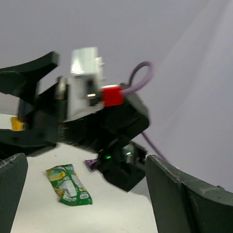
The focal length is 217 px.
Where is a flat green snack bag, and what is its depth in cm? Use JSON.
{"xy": [66, 185], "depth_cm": 73.8}
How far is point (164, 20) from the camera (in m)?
0.87
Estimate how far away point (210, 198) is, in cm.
7.2
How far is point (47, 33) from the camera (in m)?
0.73
